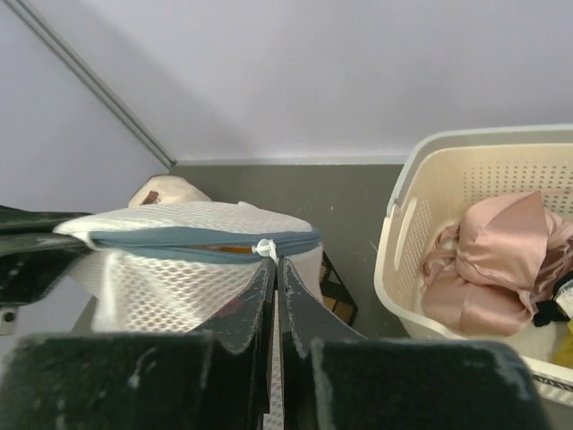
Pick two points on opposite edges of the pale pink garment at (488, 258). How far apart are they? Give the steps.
True size ≈ 15.0 cm
Edge pixels: (450, 226), (538, 300)
Size in pixels = √((538 − 450)² + (300 − 226)²) = 115 px
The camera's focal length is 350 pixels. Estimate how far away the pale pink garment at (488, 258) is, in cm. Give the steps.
Depth = focal length × true size ÷ size in pixels = 350 × 15.0 ÷ 115 = 45.7 cm
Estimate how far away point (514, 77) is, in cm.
52.6
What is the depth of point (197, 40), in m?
0.676
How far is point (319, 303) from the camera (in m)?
0.096
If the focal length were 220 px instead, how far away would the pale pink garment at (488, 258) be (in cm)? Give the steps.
Depth = focal length × true size ÷ size in pixels = 220 × 15.0 ÷ 115 = 28.7 cm
